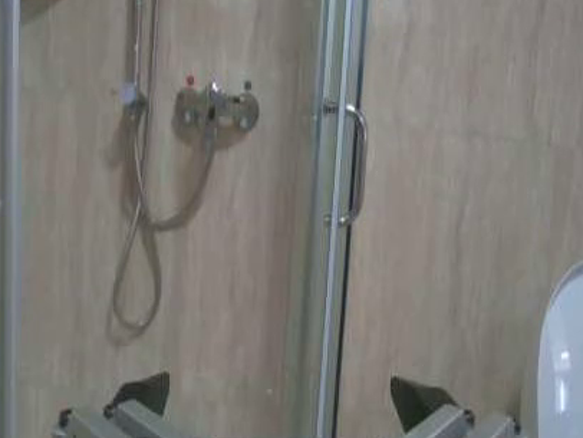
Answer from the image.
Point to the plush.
Not in the image
What's the depth to the mixer tap (centimetres)?
110.3
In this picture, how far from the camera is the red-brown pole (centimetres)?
Not in frame
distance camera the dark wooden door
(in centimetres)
Dark wooden door not found
